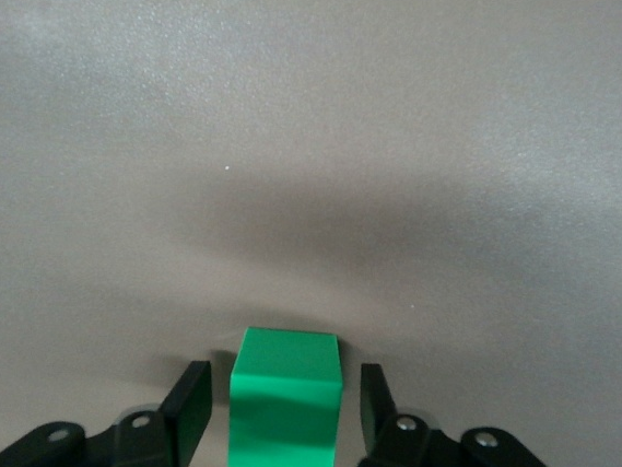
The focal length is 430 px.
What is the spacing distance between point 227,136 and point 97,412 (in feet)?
0.40

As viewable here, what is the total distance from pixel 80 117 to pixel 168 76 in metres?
0.03

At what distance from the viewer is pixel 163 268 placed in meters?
0.15

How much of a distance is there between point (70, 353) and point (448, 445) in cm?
13.9

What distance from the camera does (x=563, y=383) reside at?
0.541ft

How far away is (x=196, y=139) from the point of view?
14.4 cm

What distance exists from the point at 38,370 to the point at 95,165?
3.33 inches

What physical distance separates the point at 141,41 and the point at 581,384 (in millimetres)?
204

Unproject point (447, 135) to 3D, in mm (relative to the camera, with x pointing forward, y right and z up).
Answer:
(144, 46, 33)

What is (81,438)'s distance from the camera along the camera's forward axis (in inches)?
4.19

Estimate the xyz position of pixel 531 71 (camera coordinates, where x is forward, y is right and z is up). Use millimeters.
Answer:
(140, 73, 54)

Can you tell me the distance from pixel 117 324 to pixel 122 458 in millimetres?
77

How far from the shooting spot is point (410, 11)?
0.14 meters

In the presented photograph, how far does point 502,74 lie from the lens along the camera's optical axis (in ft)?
0.46

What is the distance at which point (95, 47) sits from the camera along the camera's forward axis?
0.14 m

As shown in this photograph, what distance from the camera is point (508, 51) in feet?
0.46

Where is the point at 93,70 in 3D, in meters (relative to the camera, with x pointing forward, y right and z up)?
(0.139, -0.071, 0.053)

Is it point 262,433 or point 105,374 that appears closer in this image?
point 262,433

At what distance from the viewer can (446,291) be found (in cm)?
15.6
